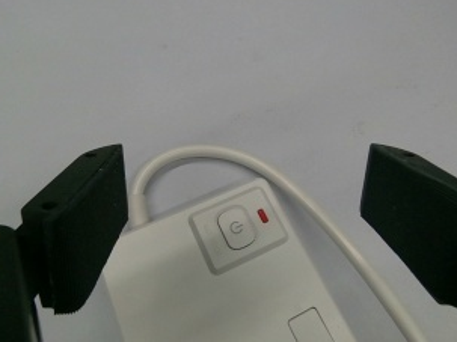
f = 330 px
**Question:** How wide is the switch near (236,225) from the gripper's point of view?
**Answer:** About 1.3 cm, judging by the image.

